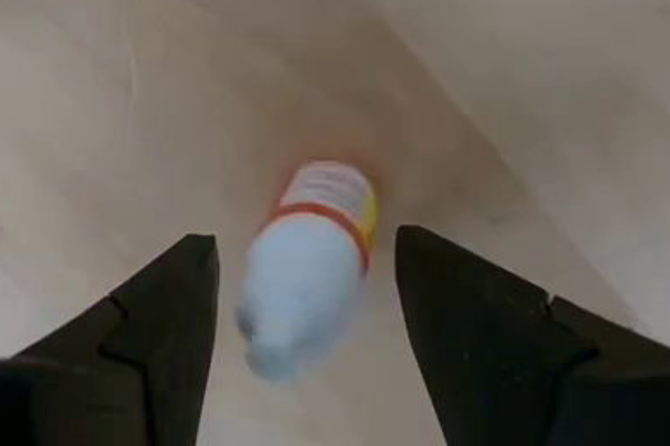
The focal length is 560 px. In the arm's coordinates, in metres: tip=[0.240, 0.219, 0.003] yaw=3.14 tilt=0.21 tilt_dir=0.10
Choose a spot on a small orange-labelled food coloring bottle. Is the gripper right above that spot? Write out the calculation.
Small orange-labelled food coloring bottle: pixel (308, 268)
Spot straight below the gripper: (309, 246)
Error right in the picture ≈ 0.003 m
Error up in the picture ≈ 0.012 m, ignoring height (the point only appears below the landing spot because of the viewpoint)
Picture right, in the arm's axes = (cos(yaw), sin(yaw)) = (cos(3.14), sin(3.14)) = (-1.000, 0.002)
Picture up, in the arm's axes = (-sin(yaw), cos(yaw)) = (-0.002, -1.000)
Move = error right × picture right + error up × picture up = 0.003 × (-1.000, 0.002) + 0.012 × (-0.002, -1.000) = (-0.003, -0.012) m
New position = tip + move = (0.240, 0.219) + (-0.003, -0.012) = (0.237, 0.207) m
Distance to move = √((-0.003)² + (-0.012)²) = 0.012 m
Lined up (within 0.02 m)? 0.012 < 0.02, so yes
